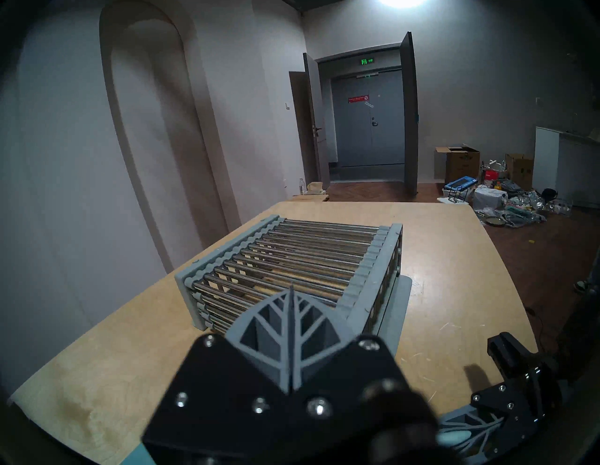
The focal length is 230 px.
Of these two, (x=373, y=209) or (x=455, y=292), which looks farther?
(x=373, y=209)

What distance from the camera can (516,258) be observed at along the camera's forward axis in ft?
4.692

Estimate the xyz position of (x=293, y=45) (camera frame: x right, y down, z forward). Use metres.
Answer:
(-0.012, -2.864, 3.176)

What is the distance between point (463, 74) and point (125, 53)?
3998 mm

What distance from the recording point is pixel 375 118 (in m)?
4.877

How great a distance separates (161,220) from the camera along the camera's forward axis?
1.567 meters

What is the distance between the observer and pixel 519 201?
199.6cm

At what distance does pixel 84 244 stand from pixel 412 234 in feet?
4.597

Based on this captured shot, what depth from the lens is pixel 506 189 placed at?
7.287ft

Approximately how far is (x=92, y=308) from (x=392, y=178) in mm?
4895

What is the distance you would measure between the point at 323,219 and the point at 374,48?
3924 millimetres

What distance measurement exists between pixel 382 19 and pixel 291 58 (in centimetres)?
153.5

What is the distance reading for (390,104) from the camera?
15.125ft

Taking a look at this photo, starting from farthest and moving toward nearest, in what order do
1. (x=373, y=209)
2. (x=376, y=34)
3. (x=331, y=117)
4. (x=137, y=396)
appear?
(x=331, y=117), (x=376, y=34), (x=373, y=209), (x=137, y=396)

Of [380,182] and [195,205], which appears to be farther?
[380,182]

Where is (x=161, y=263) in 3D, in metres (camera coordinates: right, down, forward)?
(-0.842, 0.201, 1.377)

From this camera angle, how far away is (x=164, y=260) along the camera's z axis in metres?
1.596

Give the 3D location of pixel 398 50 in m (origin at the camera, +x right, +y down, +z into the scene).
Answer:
(2.081, -3.627, 3.976)

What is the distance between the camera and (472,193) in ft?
7.569

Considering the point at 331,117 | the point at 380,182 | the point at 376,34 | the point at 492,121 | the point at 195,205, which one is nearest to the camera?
the point at 195,205

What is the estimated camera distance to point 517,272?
1309 millimetres

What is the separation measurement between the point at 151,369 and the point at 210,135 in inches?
74.86

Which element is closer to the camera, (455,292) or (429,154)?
(455,292)
